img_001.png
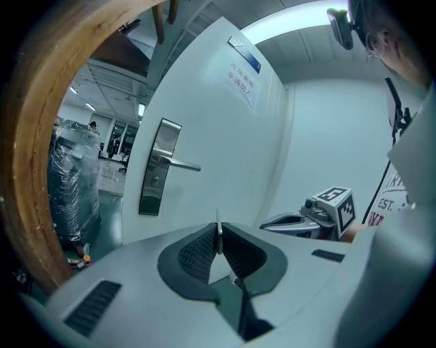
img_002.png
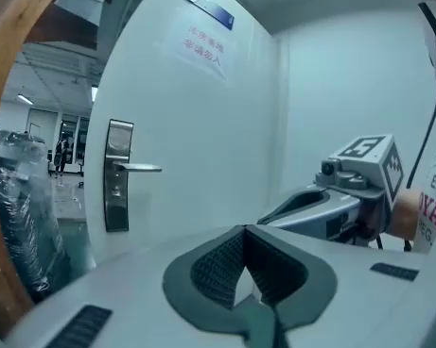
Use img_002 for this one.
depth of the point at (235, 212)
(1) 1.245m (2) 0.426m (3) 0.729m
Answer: 3
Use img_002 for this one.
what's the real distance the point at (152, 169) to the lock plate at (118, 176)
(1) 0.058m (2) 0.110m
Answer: 2
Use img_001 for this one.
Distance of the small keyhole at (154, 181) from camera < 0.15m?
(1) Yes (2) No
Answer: 2
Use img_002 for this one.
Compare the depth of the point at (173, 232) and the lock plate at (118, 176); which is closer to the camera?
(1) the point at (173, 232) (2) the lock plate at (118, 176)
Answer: 2
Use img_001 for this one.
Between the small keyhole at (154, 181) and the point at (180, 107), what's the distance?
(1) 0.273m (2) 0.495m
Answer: 1
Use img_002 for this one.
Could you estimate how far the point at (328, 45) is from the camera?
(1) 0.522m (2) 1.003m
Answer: 1
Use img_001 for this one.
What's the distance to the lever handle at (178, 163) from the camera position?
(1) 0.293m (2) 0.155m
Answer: 1
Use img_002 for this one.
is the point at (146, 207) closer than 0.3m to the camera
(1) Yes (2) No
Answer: 2
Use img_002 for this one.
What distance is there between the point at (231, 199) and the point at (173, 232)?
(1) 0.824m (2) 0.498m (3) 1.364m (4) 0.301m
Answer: 4
